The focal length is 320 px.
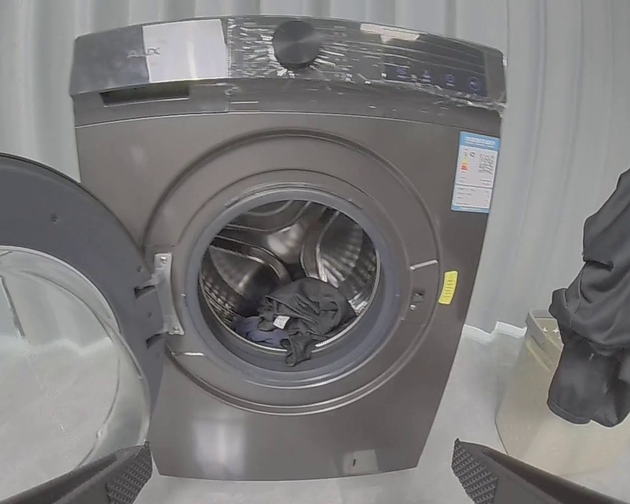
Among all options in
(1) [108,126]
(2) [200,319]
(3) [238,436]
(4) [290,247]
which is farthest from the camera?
(4) [290,247]

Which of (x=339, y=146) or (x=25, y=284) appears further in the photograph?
(x=339, y=146)

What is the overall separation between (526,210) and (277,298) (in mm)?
1042

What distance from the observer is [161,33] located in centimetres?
33.6

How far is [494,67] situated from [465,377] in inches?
37.55

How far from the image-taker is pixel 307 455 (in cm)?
57.9

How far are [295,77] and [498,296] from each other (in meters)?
1.197

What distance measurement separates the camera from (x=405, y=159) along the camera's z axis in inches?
16.60

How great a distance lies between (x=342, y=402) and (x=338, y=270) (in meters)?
0.290

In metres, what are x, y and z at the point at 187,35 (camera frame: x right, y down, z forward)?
(-0.151, -0.271, 0.341)

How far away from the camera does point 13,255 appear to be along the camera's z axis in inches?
8.98

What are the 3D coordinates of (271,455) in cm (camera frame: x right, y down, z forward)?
(-8.5, 40.8, 56.8)

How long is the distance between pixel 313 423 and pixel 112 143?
22.20 inches

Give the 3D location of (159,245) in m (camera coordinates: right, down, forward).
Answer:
(-0.220, -0.012, 0.428)

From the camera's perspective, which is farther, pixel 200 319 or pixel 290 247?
pixel 290 247

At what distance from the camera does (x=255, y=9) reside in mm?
820

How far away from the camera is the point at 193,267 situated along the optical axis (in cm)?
43.9

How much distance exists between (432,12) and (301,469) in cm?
128.6

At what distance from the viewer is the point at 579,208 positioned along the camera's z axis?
1.150 metres

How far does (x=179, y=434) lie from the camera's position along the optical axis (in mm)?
528

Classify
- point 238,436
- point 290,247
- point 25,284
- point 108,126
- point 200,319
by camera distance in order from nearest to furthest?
point 25,284
point 108,126
point 200,319
point 238,436
point 290,247

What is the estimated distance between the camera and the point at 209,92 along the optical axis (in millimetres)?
363

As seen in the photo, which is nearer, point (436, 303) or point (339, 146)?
point (339, 146)
